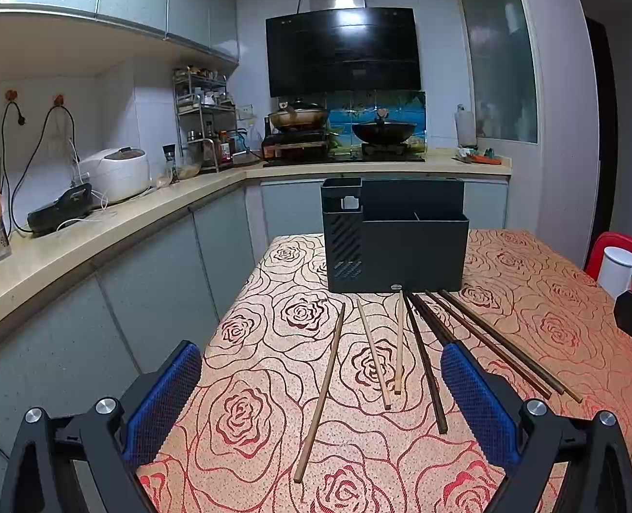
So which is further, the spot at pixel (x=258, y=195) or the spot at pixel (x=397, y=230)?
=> The spot at pixel (x=258, y=195)
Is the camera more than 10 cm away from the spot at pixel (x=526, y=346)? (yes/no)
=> Yes
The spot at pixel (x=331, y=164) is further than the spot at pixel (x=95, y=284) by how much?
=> 72.8 cm
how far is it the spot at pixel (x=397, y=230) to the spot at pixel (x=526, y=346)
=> 23.3 cm
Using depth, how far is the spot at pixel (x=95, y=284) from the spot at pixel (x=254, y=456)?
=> 53.3 cm
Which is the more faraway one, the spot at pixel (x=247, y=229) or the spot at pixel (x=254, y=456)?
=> The spot at pixel (x=247, y=229)
